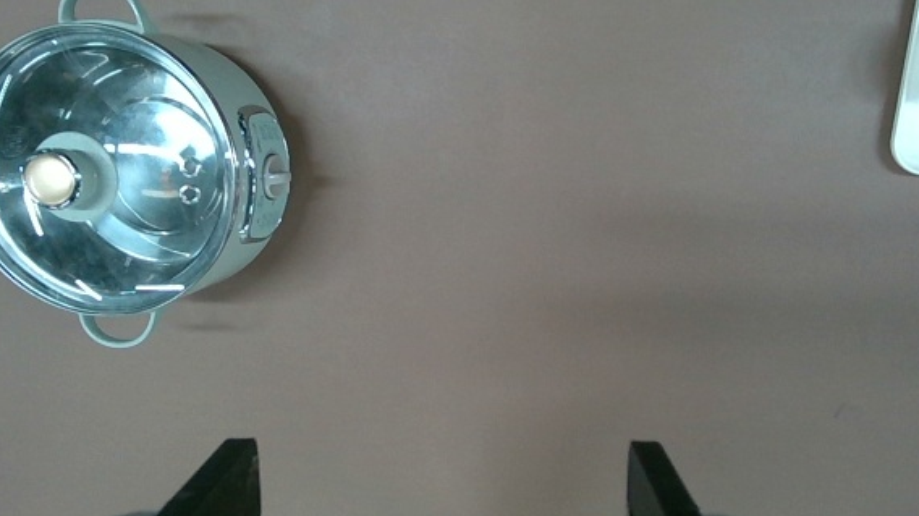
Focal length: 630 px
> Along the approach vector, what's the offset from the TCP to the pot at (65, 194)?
I'd say 301 mm.
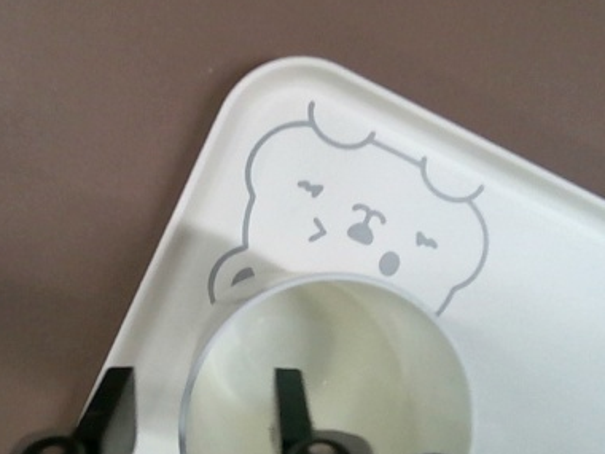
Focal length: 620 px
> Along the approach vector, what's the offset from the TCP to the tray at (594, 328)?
I'd say 86 mm.
